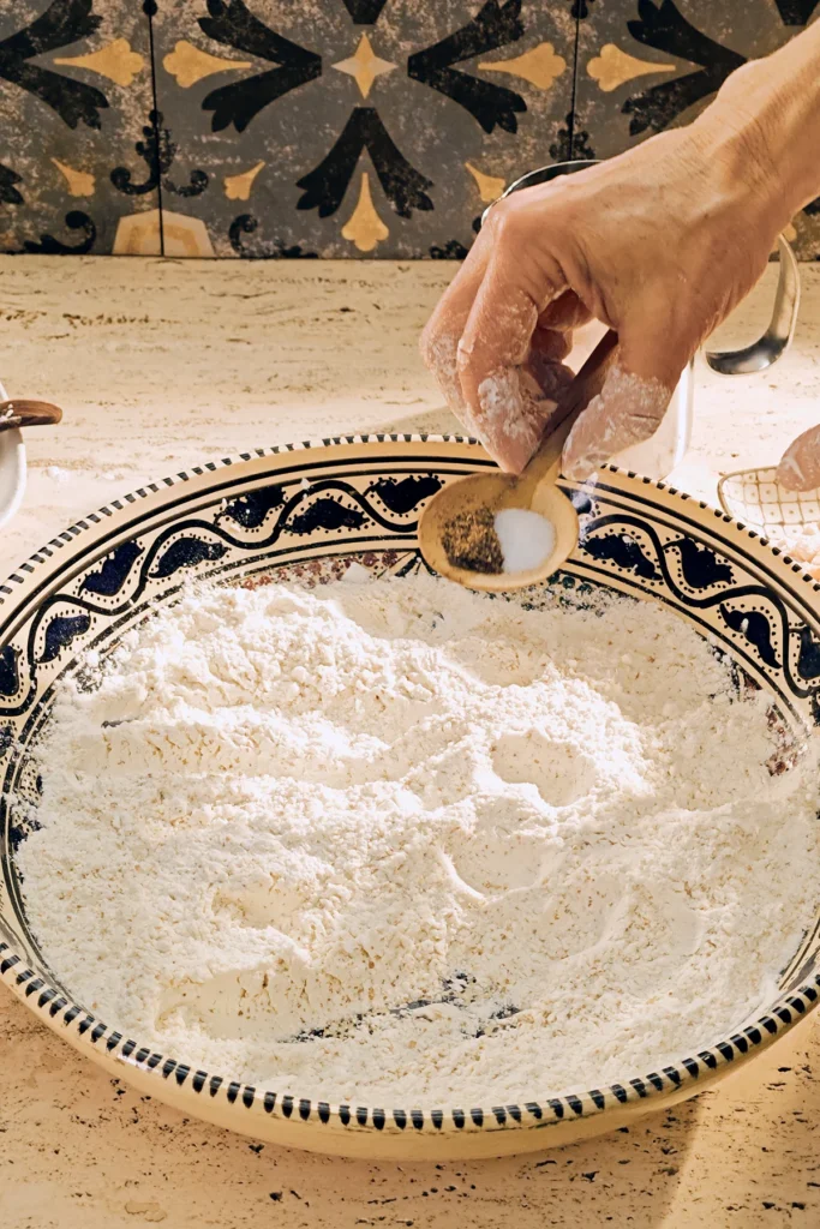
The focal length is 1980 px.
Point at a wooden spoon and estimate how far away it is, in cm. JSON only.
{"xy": [519, 492], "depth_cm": 70.8}
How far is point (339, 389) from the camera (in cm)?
92.7
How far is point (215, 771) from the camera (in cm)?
66.7
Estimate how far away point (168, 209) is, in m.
1.006
